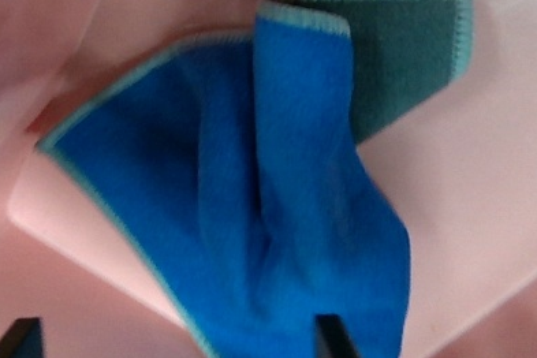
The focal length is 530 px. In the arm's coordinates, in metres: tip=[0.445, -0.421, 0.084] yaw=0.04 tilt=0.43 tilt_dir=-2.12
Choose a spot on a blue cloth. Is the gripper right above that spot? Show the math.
Blue cloth: at (216, 153)
Spot straight below the gripper: (217, 232)
Gap right in the picture ~ -0.002 m
Gap up in the picture ~ 0.030 m
Picture right, in the arm's axes = (cos(yaw), sin(yaw)) = (cos(0.04), sin(0.04)) = (0.999, 0.040)
Picture up, in the arm's axes = (-sin(yaw), cos(yaw)) = (-0.040, 0.999)
Move = gap right * picture right + gap up * picture up = -0.002 * (0.999, 0.040) + 0.030 * (-0.040, 0.999) = (-0.003, 0.030) m
New position = tip + move = (0.445, -0.421) + (-0.003, 0.030) = (0.442, -0.391) m
Distance to move = sqrt((-0.003)**2 + 0.030**2) = 0.030 m
Lined up (within 0.02 m)? 0.030 >= 0.02, so no
